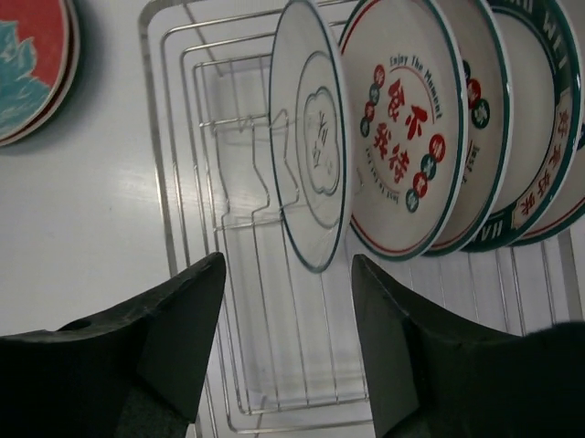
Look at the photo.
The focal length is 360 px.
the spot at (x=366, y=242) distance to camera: 31 centimetres
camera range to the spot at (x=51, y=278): 40 centimetres
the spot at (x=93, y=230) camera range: 39 centimetres
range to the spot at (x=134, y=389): 7 centimetres
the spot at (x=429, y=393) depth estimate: 6 centimetres
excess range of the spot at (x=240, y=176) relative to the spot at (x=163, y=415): 30 centimetres
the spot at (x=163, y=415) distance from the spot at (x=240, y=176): 32 centimetres
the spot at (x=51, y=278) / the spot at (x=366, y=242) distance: 35 centimetres
